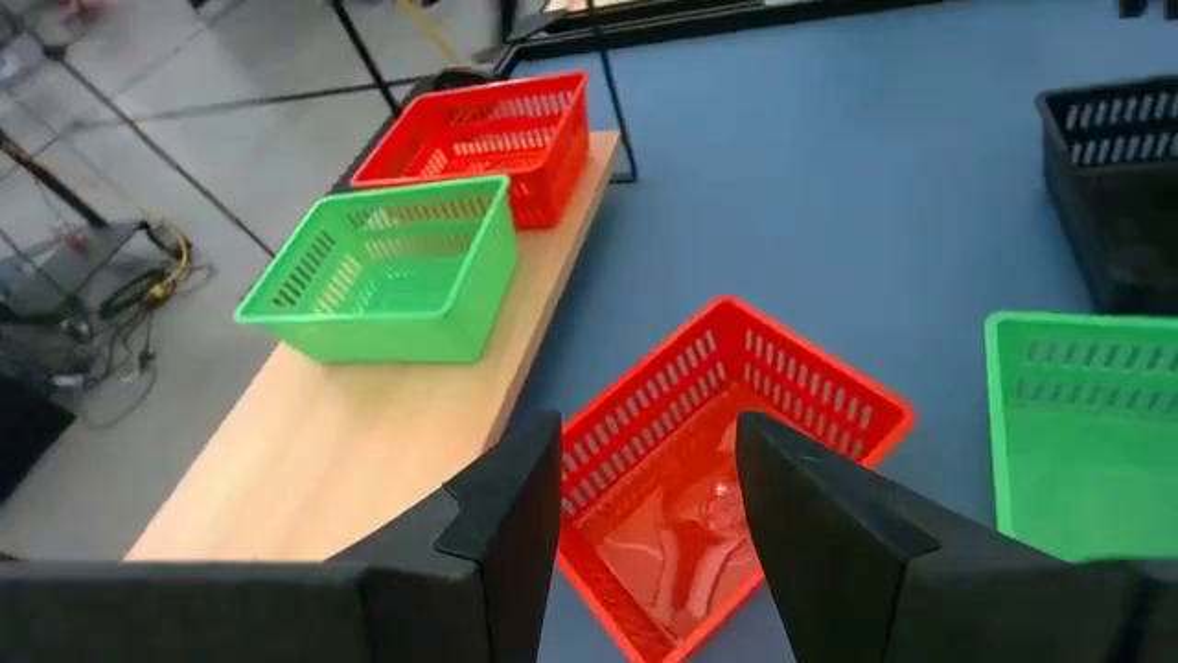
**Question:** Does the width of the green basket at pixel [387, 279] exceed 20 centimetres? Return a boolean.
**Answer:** False

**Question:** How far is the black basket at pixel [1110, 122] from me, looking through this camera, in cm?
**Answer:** About 36.4 centimetres

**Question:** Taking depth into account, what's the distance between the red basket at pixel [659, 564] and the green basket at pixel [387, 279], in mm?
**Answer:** About 276 millimetres

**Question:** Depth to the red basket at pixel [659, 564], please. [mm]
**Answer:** About 292 millimetres

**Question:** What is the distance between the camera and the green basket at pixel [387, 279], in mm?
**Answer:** About 432 millimetres

